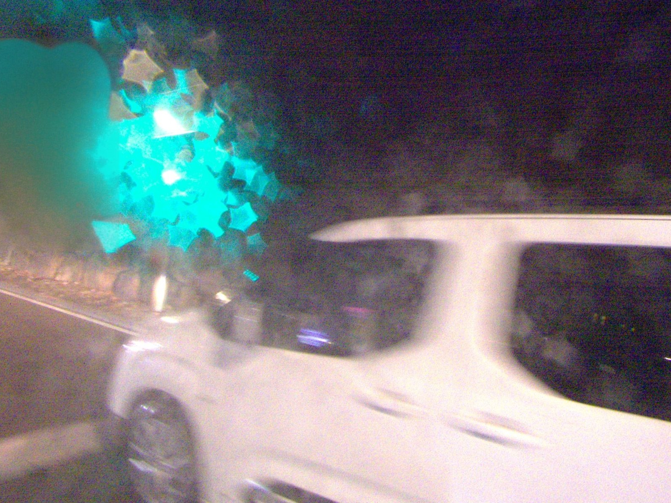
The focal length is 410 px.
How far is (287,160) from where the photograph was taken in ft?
37.1

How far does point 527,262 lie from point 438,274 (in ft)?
1.08

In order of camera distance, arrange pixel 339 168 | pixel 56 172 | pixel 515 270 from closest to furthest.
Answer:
pixel 515 270 → pixel 339 168 → pixel 56 172

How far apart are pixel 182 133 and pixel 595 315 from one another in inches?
312

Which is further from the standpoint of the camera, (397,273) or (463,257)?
(397,273)

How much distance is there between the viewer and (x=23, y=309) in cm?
791

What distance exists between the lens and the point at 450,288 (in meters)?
1.55

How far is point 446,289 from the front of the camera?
5.37ft

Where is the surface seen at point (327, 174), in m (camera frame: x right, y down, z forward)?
(-0.18, -2.03, 11.42)

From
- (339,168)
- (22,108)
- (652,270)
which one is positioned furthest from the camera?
(22,108)

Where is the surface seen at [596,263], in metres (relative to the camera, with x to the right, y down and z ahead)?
(0.88, 0.04, 1.34)

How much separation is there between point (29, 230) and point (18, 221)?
0.78 m

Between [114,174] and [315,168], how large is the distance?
35.0ft

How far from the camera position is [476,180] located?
30.1 ft

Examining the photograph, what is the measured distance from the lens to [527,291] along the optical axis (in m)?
1.43

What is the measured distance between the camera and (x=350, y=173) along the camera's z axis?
37.5 feet

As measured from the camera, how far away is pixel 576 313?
1.31 meters

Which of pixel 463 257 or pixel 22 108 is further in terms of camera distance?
pixel 22 108

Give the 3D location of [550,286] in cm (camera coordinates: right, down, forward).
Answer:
(74, 12, 139)

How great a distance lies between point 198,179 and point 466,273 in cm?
771

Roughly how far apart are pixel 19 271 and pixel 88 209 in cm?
309

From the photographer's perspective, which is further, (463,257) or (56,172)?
(56,172)

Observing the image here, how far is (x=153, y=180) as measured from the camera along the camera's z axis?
53.7ft
